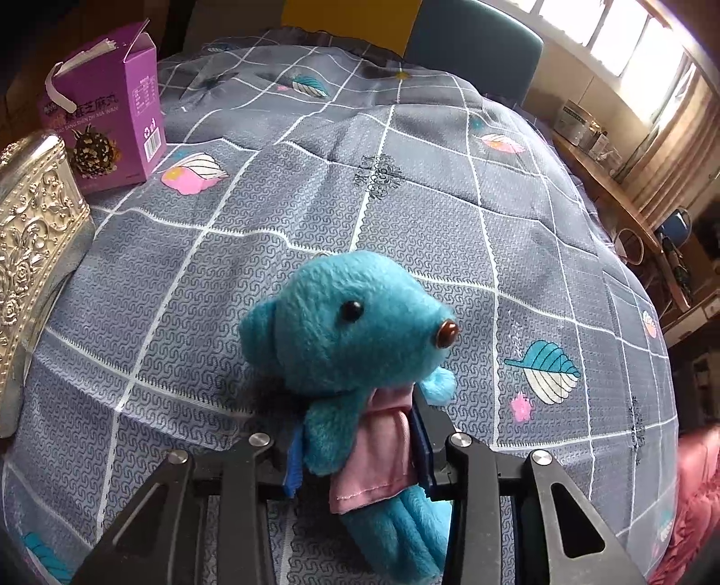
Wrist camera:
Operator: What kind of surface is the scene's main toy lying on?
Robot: A patterned bedspread
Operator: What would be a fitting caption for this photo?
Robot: A gripper reaches around a blue stuffed animal in a pink outfit on a bed.
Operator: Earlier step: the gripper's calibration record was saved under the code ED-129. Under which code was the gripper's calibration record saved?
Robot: It was saved under the code ED-129.
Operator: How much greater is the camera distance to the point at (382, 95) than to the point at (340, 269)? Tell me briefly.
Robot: Roughly 26.6 cm.
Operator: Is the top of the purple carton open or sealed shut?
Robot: The top of the purple carton is open.
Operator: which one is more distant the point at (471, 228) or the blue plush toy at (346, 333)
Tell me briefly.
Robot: It's the point at (471, 228).
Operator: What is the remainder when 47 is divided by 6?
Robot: Five
